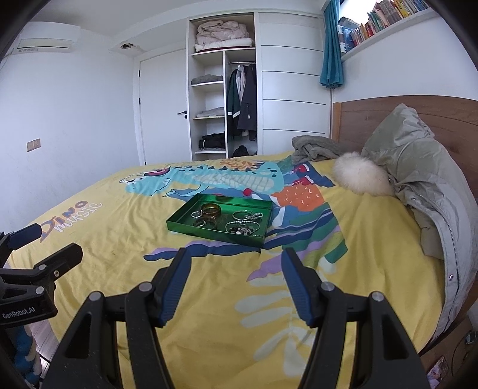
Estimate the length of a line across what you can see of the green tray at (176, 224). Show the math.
True size: about 31.2 cm
Edge pixels: (176, 211), (268, 224)
Apparent size = sqrt((268 - 176)^2 + (224 - 211)^2) = 93 px
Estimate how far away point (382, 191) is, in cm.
41.8
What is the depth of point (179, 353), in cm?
21.8
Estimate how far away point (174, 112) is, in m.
2.24
